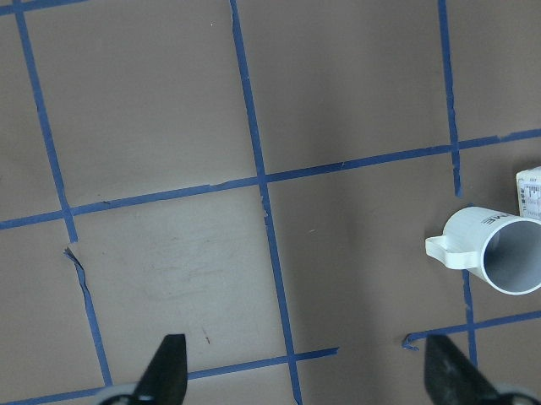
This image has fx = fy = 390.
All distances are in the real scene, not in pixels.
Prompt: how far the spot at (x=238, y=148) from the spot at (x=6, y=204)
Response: 29.2 cm

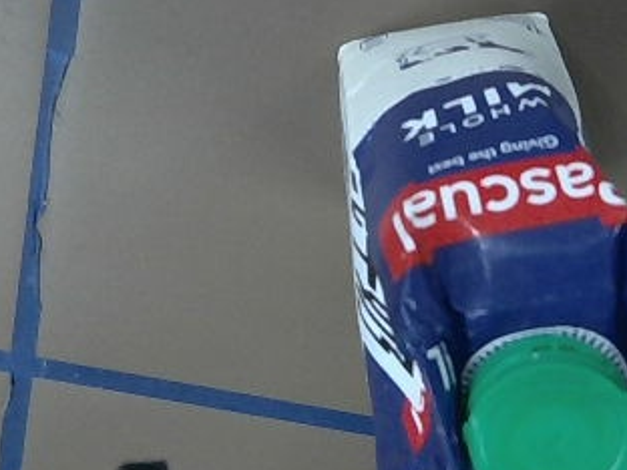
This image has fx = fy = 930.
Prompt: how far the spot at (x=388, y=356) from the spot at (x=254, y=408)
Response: 17.8 cm

